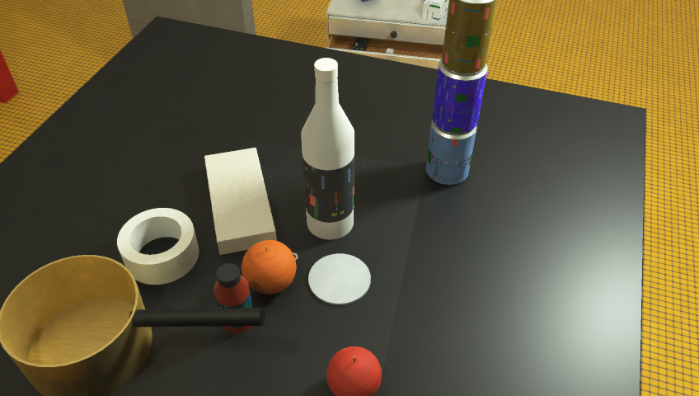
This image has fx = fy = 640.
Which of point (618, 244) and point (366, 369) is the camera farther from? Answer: Comparing point (618, 244) with point (366, 369), the object at greater depth is point (618, 244).
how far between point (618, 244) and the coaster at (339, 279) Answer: The coaster at (339, 279) lies at a distance from point (618, 244) of about 44.6 centimetres.
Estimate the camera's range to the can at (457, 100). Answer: The can at (457, 100) sits 97.8 centimetres from the camera.
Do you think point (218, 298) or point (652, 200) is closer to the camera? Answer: Checking point (218, 298) against point (652, 200), the one with less depth is point (218, 298).
